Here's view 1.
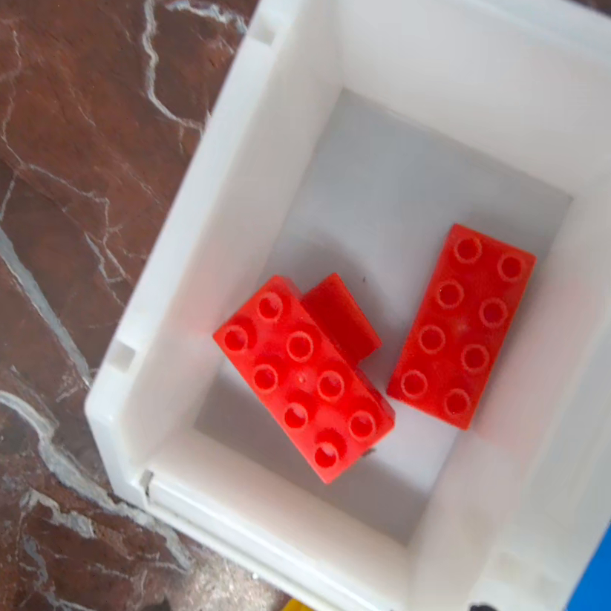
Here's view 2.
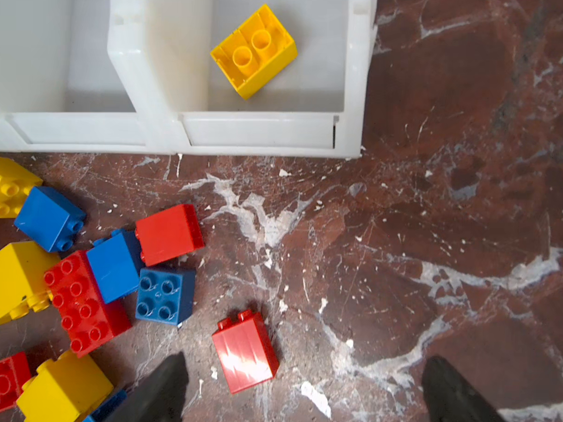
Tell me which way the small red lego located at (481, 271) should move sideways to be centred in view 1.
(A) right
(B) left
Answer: B
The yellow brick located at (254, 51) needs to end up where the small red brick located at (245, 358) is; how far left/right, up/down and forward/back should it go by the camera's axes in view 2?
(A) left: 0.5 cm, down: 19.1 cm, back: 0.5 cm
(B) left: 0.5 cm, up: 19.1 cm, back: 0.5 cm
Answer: A
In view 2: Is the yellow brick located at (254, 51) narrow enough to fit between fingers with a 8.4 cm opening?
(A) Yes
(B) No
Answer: A
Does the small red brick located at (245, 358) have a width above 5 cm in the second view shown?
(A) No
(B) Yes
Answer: A
